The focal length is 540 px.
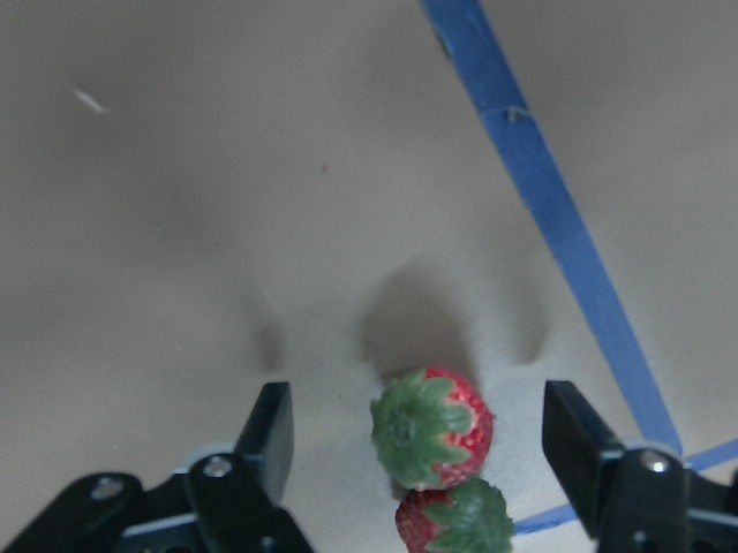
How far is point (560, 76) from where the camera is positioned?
0.112m

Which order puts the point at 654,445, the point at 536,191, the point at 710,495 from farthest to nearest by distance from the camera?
the point at 654,445, the point at 536,191, the point at 710,495

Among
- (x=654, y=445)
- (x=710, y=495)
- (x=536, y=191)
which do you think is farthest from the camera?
(x=654, y=445)

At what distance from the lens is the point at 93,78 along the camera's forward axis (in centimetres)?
11.0

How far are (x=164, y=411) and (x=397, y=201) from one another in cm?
9.4

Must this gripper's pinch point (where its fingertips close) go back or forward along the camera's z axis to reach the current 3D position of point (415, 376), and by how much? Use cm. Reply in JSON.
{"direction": "back", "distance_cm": 2.1}

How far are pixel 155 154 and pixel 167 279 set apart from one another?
1.26 inches

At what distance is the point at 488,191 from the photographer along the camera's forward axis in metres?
0.125

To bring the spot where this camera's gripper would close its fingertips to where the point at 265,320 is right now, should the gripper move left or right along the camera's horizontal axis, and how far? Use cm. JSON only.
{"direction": "left", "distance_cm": 4.1}

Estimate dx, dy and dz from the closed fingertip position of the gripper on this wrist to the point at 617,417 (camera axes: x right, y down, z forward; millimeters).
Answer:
(61, 5, 5)

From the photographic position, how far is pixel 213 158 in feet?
0.390

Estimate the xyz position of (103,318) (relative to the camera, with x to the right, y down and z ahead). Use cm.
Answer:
(-7.1, 1.1, 14.0)

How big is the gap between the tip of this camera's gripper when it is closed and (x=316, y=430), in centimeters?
3.2

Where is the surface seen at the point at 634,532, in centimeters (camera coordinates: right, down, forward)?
(3.7, 3.8, 7.9)

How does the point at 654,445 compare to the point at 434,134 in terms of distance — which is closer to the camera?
the point at 434,134

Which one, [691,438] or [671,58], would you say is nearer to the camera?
[671,58]

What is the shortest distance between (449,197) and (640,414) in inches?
3.77

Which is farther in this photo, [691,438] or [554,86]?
[691,438]

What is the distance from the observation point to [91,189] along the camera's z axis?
12.2 centimetres

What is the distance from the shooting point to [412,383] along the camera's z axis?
0.445ft

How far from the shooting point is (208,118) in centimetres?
11.4

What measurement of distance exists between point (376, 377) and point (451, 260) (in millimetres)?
42

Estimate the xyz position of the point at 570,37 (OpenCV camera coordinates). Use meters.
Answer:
(0.039, -0.048, 0.108)

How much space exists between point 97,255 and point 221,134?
0.045m

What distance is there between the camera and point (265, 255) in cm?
13.2

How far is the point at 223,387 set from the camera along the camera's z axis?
0.153 m
